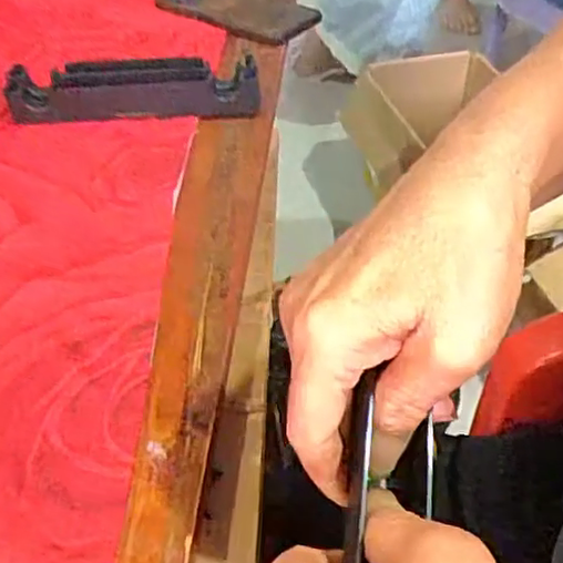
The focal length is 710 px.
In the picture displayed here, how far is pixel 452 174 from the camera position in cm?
23.7

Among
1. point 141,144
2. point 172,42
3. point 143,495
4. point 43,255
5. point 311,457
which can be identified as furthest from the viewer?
point 172,42

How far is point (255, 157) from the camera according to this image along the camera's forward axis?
1.737ft

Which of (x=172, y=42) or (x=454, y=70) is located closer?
(x=172, y=42)

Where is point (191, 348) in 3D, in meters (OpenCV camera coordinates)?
(-0.049, 0.036, 0.386)

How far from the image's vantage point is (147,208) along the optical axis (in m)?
0.476

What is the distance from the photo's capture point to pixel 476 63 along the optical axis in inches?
46.62

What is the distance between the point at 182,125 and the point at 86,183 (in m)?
0.088

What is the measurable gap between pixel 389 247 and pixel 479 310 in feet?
0.118

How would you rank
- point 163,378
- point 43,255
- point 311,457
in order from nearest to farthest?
point 311,457, point 163,378, point 43,255

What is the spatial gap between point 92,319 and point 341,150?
106.6 centimetres

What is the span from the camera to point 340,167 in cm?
136.9

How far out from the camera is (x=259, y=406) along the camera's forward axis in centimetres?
37.9

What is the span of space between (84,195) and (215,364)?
184 mm

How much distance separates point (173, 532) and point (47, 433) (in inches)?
3.35

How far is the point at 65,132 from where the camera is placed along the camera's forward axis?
21.33 inches

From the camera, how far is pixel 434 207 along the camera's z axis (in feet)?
0.764

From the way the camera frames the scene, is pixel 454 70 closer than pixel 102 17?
No

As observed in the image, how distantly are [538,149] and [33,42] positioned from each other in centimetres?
54.9

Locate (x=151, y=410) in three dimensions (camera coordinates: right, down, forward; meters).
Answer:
(-0.065, 0.064, 0.354)

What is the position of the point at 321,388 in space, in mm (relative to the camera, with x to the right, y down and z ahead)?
(14, 36, 239)

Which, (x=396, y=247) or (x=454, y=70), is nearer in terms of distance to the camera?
(x=396, y=247)

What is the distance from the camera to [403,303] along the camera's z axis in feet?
0.752
